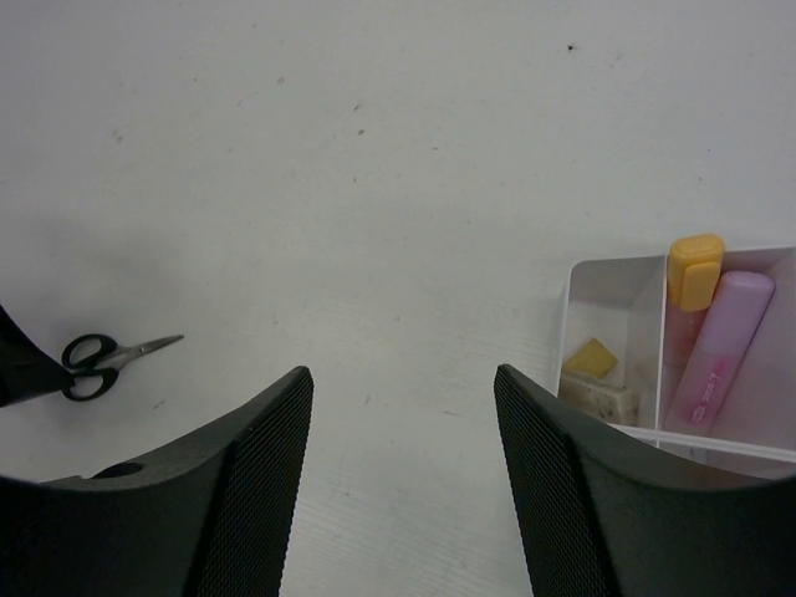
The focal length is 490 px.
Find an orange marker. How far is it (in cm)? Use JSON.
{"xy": [694, 268], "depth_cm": 23.0}
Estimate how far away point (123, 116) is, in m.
0.50
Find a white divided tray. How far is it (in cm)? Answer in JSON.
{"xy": [610, 264], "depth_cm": 27.9}
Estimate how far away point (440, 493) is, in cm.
33.6
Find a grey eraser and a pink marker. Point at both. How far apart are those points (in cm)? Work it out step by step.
Grey eraser: at (600, 398), depth ≈ 27.9 cm
Pink marker: at (721, 348), depth ≈ 25.7 cm
Difference in the image plane ≈ 6.4 cm
Depth difference = 27.9 − 25.7 = 2.2 cm
Straight-line distance = √(difference in the image plane² + depth difference²) = √(6.4² + 2.2²) = 6.8 cm
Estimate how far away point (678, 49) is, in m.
0.38
